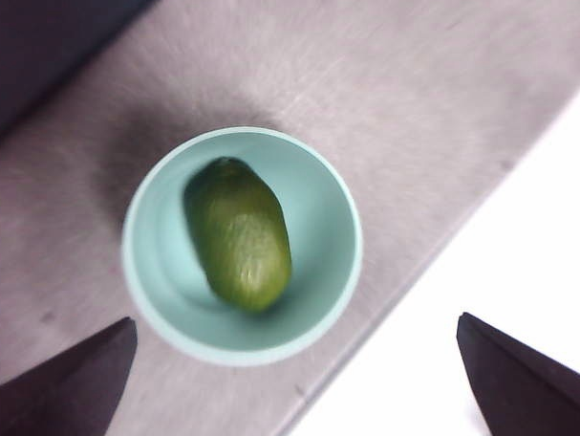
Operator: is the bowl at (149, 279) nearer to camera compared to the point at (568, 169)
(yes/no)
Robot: yes
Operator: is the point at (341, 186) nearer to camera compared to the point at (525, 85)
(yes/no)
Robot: yes
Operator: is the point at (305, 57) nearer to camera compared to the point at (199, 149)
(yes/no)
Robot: no
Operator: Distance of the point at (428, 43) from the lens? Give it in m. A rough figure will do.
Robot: 0.31 m
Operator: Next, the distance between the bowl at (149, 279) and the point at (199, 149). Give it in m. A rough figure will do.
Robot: 0.07 m
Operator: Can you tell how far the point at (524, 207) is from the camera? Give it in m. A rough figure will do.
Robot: 0.32 m
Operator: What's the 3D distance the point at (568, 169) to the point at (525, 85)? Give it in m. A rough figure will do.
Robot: 0.07 m
